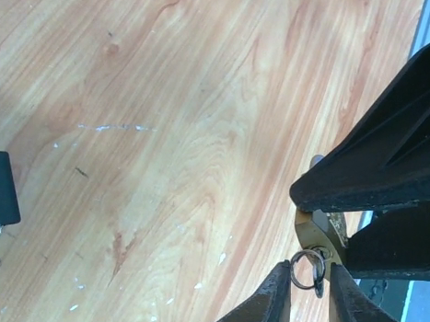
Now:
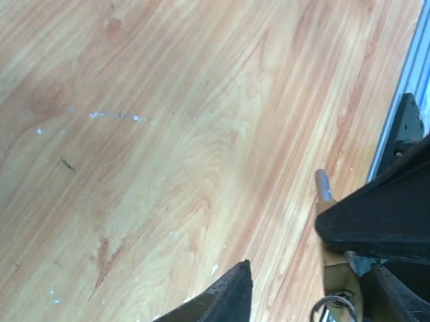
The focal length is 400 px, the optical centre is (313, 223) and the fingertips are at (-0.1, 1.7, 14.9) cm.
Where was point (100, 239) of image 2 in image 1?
[114, 234]
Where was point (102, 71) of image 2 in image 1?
[105, 90]
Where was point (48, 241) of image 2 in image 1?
[69, 237]
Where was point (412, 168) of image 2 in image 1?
[367, 133]
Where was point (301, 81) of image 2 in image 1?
[297, 80]
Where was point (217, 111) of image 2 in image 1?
[214, 116]
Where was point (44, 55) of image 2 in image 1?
[55, 82]
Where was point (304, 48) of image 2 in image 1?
[297, 49]
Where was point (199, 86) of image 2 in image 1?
[194, 95]
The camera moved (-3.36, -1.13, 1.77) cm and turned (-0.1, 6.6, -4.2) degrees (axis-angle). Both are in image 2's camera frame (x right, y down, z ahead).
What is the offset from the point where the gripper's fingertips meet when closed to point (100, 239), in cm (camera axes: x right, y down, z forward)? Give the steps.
Match in image 1: (114, 234)
Lens distortion: small
Corrected for the turn = (114, 234) rotated by (0.1, -6.6, 4.2) degrees = (53, 217)
Disparity in x = 53 - 100 = -47 px
Pixels from centre = 53 - 313 = -260 px
Depth = (focal length * move right - pixels from centre * move ahead) / disparity = (400 * (-3.36) - (-260) * 1.77) / (-47) = (-1344 - (-460.2)) / (-47) = -883.8 / (-47) = 18.8 cm
Right of the camera ≈ -10.2 cm
Down from the camera ≈ 0.7 cm
From the fingertips = (right, down, depth) - fingertips = (-10.2, 0.7, 18.8) - (-0.1, 1.7, 14.9) = (-10.1, -1.0, 3.9) cm
If I closed now, would that point be between the fingertips? no
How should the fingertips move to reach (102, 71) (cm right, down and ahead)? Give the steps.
Match in image 1: (105, 90)
Lens distortion: small
Corrected for the turn = (105, 90) rotated by (0.1, -6.6, 4.2) degrees = (54, 62)
Disparity in x = 54 - 102 = -48 px
Pixels from centre = 54 - 313 = -259 px
Depth = (focal length * move right - pixels from centre * move ahead) / disparity = (400 * (-3.36) - (-259) * 1.77) / (-48) = (-1344 - (-458.43)) / (-48) = -885.57 / (-48) = 18.4 cm
Right of the camera = (x - centre x) * depth / focal length = (102 - 313) * 18.4 / 400 = -9.7 cm
Down from the camera = (y - centre y) * depth / focal length = (71 - 223) * 18.4 / 400 = -7.0 cm
From the fingertips = (right, down, depth) - fingertips = (-9.7, -7.0, 18.4) - (-0.1, 1.7, 14.9) = (-9.6, -8.7, 3.5) cm
If I closed now, would that point be between the fingertips? no
